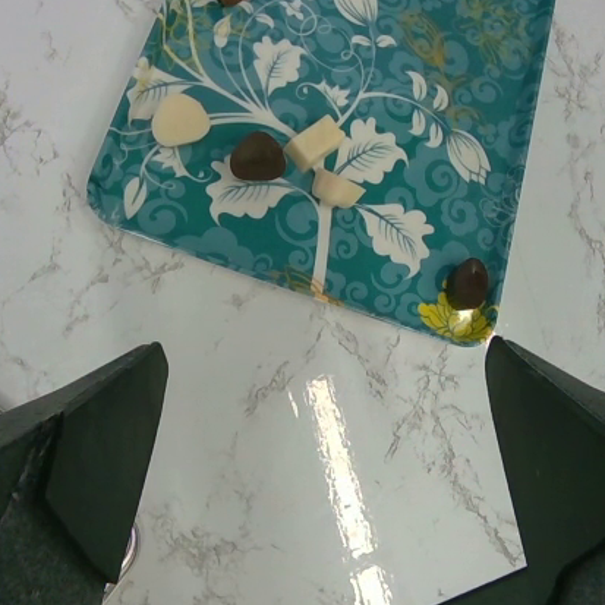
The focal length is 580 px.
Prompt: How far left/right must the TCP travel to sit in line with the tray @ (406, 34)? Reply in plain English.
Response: Just about 59 mm right.

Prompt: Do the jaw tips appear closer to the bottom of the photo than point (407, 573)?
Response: No.

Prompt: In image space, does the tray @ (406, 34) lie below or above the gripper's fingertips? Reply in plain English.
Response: The tray @ (406, 34) appears above the gripper's fingertips in the photo.

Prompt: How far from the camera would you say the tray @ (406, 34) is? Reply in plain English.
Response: Close to 415 mm.

